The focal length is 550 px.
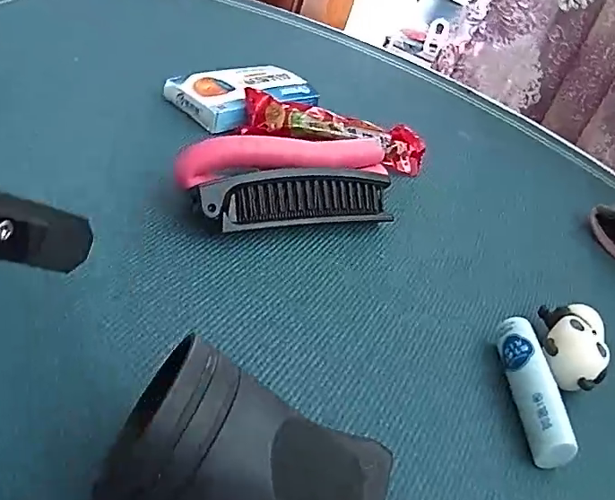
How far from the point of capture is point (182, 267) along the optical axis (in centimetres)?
22.1

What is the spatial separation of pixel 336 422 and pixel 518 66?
54.3 centimetres

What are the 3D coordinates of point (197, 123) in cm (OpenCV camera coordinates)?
(-6.5, -7.9, 32.6)

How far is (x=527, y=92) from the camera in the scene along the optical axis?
0.59 meters

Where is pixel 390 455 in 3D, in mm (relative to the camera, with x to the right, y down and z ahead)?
(28, 67, 171)

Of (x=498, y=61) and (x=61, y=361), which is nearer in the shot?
(x=61, y=361)

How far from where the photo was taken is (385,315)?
0.773 feet

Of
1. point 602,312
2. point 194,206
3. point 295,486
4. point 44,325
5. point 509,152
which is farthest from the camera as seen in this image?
point 509,152

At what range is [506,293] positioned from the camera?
0.913ft

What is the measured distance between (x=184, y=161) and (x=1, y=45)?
0.26 meters

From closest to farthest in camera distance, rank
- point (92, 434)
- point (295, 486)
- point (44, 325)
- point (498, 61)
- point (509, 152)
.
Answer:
point (295, 486)
point (92, 434)
point (44, 325)
point (509, 152)
point (498, 61)

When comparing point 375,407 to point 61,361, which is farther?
point 375,407

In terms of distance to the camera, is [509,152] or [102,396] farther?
[509,152]

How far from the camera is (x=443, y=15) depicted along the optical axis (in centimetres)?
286.4

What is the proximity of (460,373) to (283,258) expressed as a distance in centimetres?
9.1

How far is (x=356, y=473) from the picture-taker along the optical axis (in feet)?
0.47

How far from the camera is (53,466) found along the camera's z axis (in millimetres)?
137

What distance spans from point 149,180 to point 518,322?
0.19 m

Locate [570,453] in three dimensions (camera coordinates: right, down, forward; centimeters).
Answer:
(10.4, 7.3, 18.6)

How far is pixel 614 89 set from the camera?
53.7 centimetres

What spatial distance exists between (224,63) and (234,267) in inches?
9.70

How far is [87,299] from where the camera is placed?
192 millimetres

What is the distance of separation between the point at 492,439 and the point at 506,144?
0.33 meters
